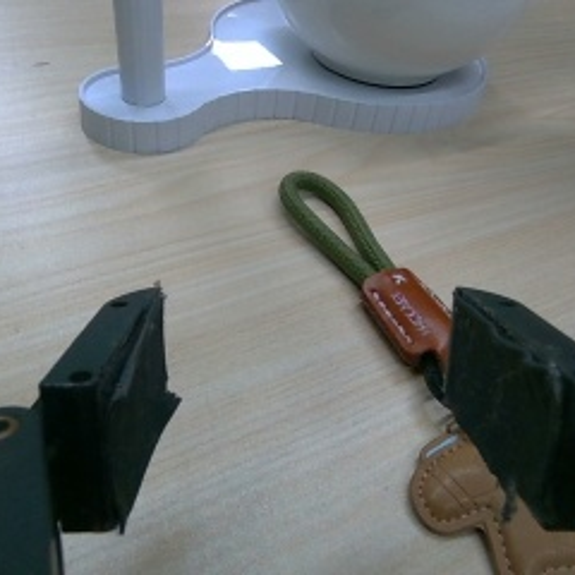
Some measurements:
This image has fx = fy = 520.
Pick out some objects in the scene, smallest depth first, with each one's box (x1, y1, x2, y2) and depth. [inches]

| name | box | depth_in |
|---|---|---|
| green cord leather keychain | [278, 170, 453, 400] | 6.3 |
| white mug stand | [79, 0, 486, 153] | 10.8 |

